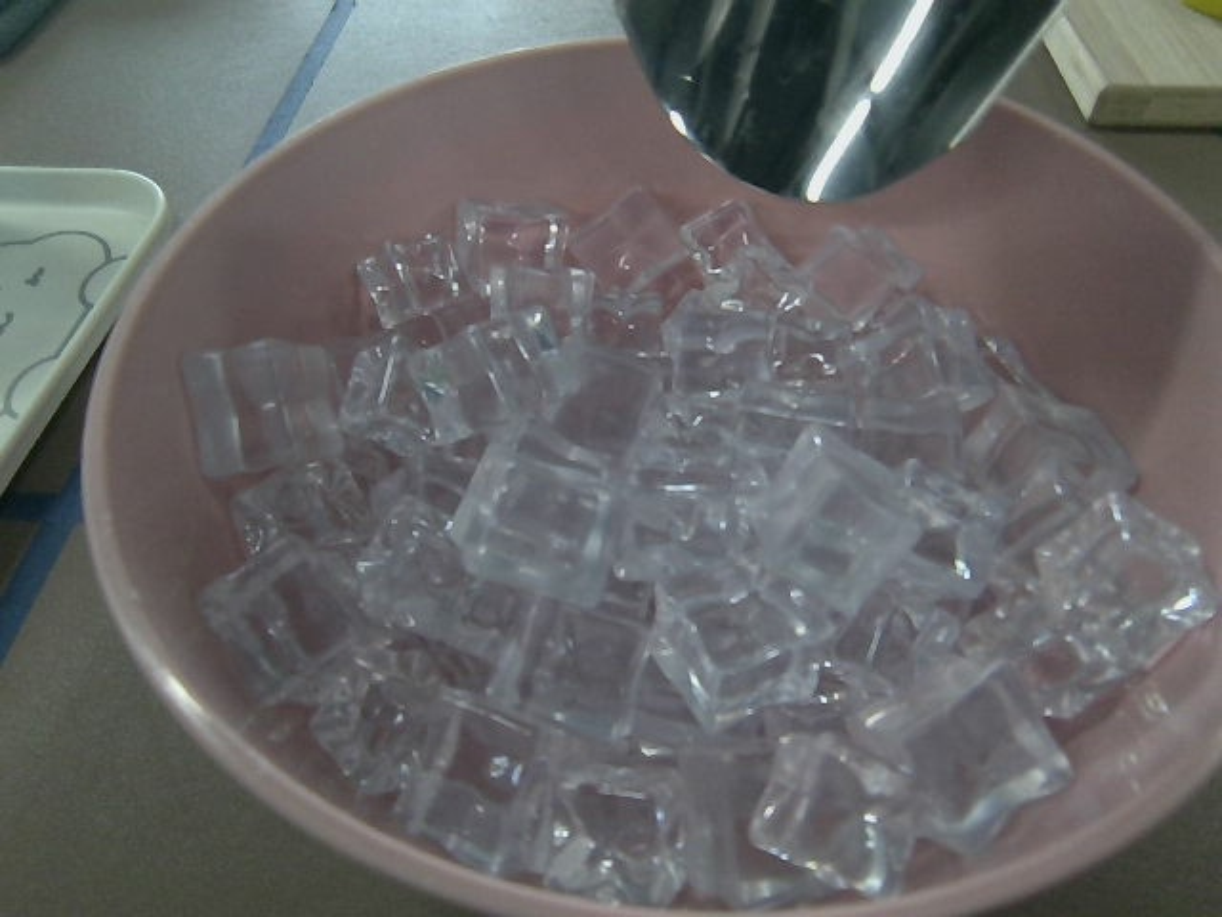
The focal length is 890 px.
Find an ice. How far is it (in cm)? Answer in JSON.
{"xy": [264, 396], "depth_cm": 18.1}
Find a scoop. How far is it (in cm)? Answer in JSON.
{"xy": [821, 100], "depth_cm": 15.3}
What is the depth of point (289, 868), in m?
0.190
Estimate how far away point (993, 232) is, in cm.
21.1
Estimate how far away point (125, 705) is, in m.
0.214
